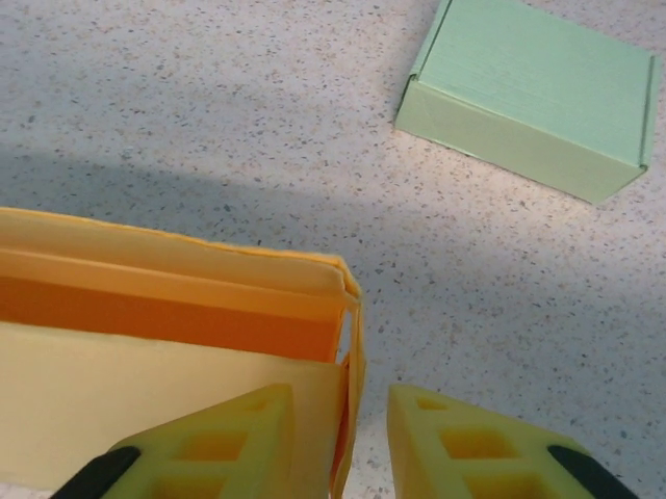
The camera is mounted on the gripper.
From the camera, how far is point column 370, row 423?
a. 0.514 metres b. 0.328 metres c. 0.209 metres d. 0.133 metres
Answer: c.
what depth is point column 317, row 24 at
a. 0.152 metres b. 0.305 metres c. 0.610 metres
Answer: b.
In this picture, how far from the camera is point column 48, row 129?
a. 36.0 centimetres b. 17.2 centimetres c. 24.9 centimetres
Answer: c.
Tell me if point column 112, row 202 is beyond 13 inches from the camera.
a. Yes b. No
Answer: b.
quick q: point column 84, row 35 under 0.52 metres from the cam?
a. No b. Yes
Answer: b.
